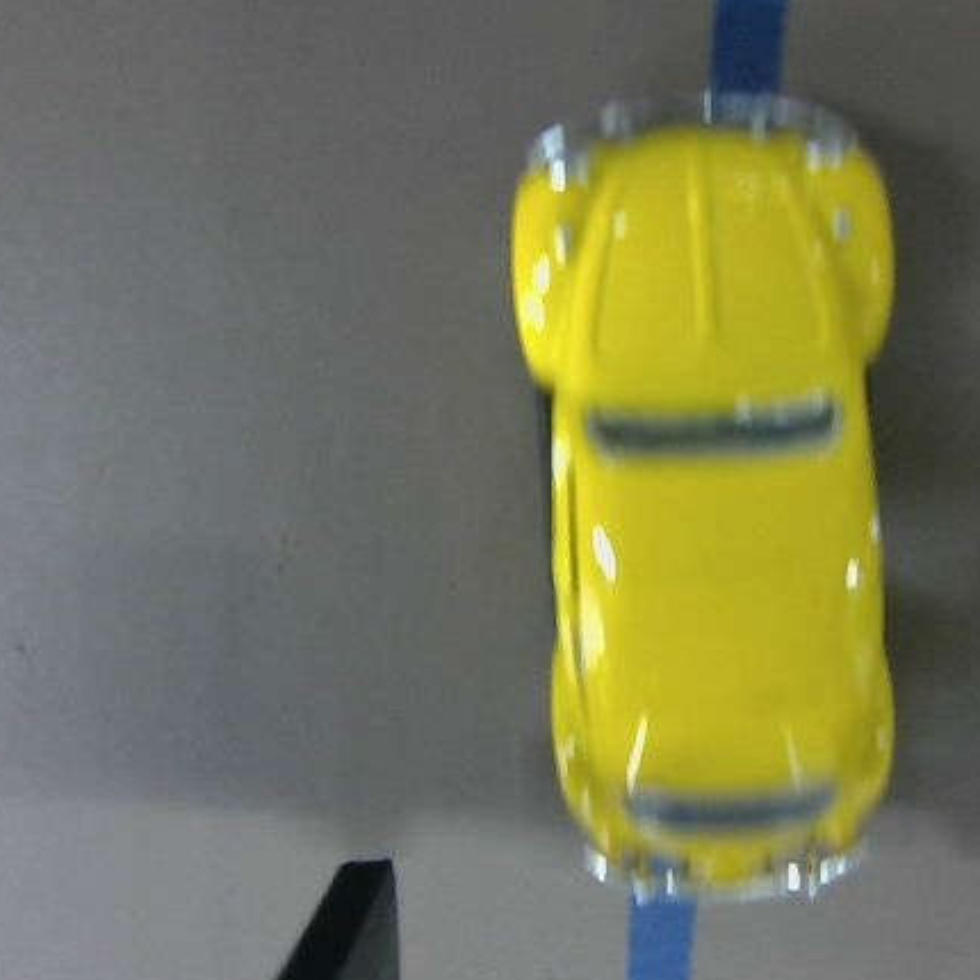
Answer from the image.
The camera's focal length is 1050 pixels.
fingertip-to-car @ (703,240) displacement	0.4 cm left; 9.2 cm up; 3.4 cm back
